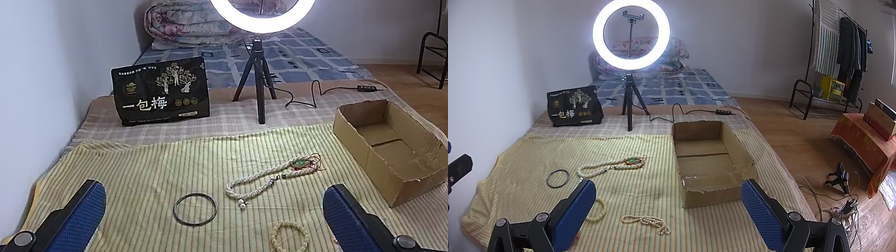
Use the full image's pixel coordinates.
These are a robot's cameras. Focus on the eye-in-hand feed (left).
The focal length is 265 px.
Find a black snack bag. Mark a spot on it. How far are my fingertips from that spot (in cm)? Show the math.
Where the fingertips would meet: at (211, 178), depth ≈ 13.1 cm
Black snack bag: at (162, 92), depth ≈ 64.6 cm
Forward = object depth − fingertip depth = 64.6 − 13.1 = 51.5 cm
Right of the fingertips ≈ -12.2 cm
Down from the fingertips ≈ -7.7 cm
Straight-line distance = √(forward² + right² + down²) = √(51.5² + (-12.2)² + (-7.7)²) = 53.5 cm
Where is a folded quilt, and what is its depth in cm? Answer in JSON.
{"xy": [190, 19], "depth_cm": 129.7}
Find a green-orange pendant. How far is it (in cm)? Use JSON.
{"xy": [305, 163], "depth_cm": 48.3}
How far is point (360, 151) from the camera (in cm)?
44.7
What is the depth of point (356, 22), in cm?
177.3
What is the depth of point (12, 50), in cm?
39.4
